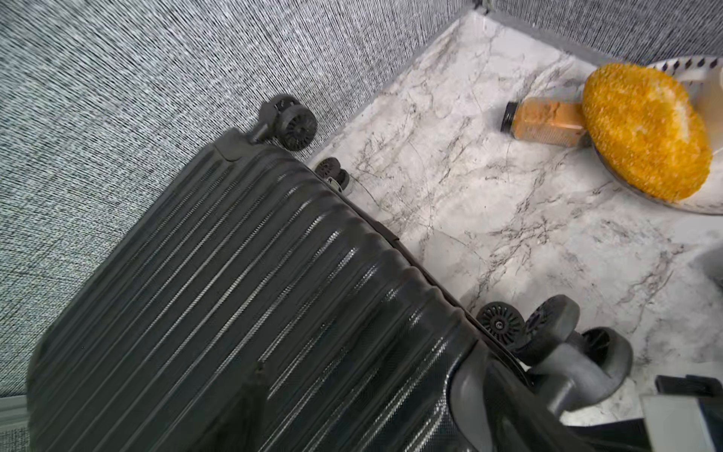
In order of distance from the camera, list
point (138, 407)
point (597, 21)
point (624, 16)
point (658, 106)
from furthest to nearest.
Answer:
point (597, 21) → point (624, 16) → point (658, 106) → point (138, 407)

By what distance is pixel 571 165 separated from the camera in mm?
350

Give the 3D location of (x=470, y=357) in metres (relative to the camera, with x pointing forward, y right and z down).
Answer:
(0.152, 0.062, 0.072)

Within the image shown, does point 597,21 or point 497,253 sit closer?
point 497,253

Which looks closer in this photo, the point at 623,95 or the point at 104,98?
the point at 623,95

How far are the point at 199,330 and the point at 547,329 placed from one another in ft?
0.821

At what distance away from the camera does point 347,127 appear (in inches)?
18.76

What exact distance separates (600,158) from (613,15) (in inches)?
10.22

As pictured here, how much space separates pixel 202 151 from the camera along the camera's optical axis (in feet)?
0.889

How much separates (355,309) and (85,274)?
54.5cm

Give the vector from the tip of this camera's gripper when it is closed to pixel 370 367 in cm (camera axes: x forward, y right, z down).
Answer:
(6.4, 0.1, 3.1)

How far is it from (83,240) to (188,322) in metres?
0.366

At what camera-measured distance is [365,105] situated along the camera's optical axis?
1.571ft

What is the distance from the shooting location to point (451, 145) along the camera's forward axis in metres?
0.407

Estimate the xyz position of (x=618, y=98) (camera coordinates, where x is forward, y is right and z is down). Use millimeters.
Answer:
(281, 279, -138)

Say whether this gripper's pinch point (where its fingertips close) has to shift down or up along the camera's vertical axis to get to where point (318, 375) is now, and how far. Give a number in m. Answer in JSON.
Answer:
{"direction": "down", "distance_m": 0.039}

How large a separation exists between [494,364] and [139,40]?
472 millimetres

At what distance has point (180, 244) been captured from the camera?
0.234m

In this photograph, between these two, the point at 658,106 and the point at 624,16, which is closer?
the point at 658,106

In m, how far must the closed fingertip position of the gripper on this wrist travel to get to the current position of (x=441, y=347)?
0.076

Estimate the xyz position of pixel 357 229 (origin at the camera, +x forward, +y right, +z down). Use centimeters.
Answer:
(19.4, -0.8, 0.0)

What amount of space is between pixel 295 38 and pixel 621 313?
56.6cm

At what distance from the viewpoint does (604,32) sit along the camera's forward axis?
409 mm

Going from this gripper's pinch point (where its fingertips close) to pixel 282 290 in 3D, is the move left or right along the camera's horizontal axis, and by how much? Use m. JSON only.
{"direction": "left", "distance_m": 0.065}

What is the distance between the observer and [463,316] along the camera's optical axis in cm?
16.6

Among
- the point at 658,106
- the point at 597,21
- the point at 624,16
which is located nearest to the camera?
the point at 658,106

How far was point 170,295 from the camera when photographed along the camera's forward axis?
0.219 m
